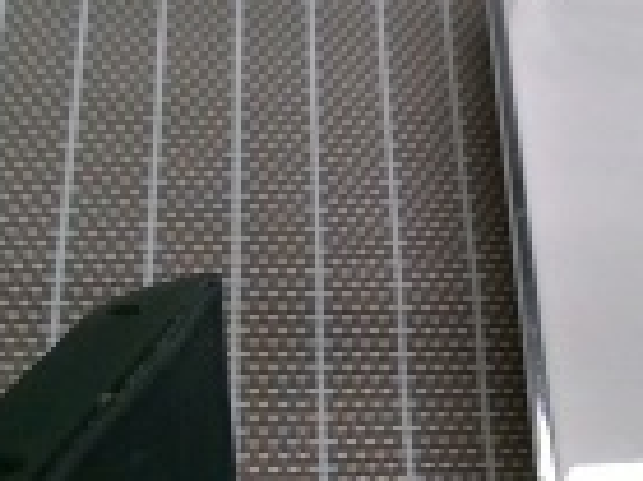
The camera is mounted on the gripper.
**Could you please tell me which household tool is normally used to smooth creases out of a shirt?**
A clothes iron.

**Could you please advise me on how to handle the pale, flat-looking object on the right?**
Please approach it slowly and grip it gently so that its smooth surface and shiny edge aren't scratched.

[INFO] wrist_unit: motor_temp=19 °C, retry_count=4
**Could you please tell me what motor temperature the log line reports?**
19 °C.

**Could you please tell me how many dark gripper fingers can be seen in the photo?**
Just one.

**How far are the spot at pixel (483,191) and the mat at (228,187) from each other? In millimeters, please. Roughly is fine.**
43 mm

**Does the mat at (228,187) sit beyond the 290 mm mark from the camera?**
No

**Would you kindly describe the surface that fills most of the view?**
It is a brownish-grey woven surface with pale stripes running along it.

